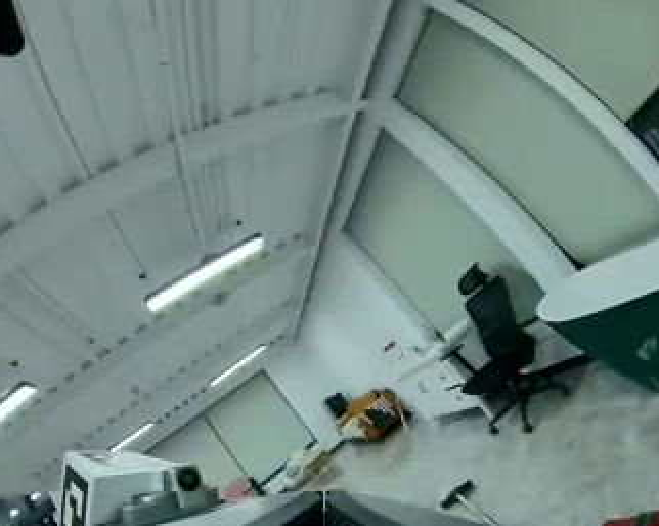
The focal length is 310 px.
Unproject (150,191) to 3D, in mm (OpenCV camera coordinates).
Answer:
(-1235, -551, 2044)

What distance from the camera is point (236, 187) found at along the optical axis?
2.647 m

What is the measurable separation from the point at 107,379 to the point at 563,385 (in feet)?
15.410

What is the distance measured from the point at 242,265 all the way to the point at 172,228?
1235mm

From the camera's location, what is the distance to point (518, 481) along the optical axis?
1270 mm

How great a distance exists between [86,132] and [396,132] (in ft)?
7.199

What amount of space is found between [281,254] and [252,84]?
2125 millimetres

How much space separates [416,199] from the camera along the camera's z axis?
290.4 cm

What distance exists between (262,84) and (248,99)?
14.0cm

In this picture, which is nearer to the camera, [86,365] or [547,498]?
[547,498]

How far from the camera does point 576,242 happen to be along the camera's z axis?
1.897 meters

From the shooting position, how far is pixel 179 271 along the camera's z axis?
2.845 m

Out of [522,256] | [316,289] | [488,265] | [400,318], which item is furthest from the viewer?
[316,289]

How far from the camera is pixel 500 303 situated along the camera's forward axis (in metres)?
2.236

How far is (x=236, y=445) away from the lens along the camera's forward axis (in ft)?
14.509

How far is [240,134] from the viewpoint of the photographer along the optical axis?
6.842 feet

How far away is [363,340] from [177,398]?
319.2 cm

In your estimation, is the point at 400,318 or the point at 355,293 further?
the point at 355,293

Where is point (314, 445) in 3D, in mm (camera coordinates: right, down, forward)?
(-253, 3060, 4622)

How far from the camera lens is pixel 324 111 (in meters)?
2.425

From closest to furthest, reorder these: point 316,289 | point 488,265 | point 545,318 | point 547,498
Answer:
point 547,498, point 545,318, point 488,265, point 316,289

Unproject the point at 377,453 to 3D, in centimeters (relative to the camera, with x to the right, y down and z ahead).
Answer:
(68.7, 255.6, 365.5)

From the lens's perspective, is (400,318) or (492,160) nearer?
(492,160)
